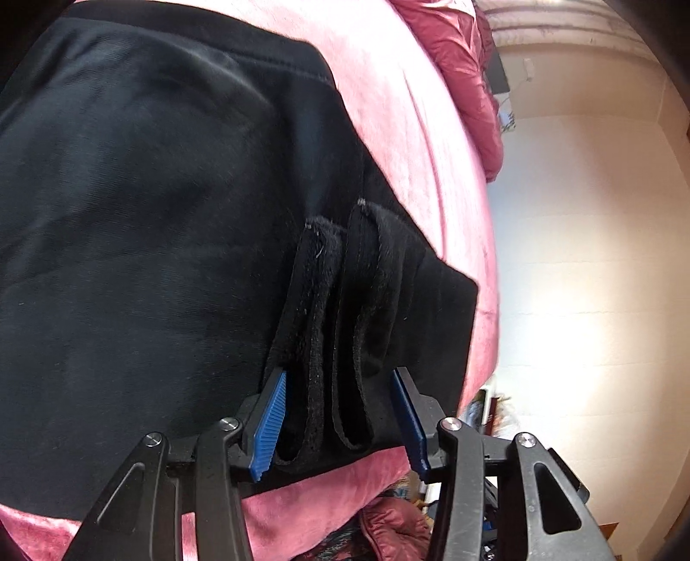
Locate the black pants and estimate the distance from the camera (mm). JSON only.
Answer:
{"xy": [142, 241], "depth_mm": 78}

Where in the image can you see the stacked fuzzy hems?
[345, 328]

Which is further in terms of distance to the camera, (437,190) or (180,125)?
(437,190)

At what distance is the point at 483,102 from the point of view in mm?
801

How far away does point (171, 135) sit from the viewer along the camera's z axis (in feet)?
0.257

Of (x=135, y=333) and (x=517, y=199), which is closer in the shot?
(x=135, y=333)

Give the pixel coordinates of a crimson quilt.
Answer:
(457, 56)

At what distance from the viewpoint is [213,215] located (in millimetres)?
101

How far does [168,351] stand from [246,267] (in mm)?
52

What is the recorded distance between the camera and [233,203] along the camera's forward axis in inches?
4.26

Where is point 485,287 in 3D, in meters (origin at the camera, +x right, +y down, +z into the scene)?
(0.453, -0.042, 0.733)

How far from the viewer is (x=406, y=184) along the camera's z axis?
0.869 feet

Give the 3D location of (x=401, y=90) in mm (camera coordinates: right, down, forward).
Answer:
(90, -304, 288)

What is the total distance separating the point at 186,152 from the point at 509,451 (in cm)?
16.4

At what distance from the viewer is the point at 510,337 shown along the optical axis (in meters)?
1.508

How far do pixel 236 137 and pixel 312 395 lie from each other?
132 millimetres

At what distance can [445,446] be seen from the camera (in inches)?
2.76

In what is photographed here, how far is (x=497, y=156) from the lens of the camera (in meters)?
1.119

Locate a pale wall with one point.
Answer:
(582,259)

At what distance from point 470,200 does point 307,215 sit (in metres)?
0.641

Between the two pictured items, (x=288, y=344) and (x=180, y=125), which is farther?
(x=288, y=344)
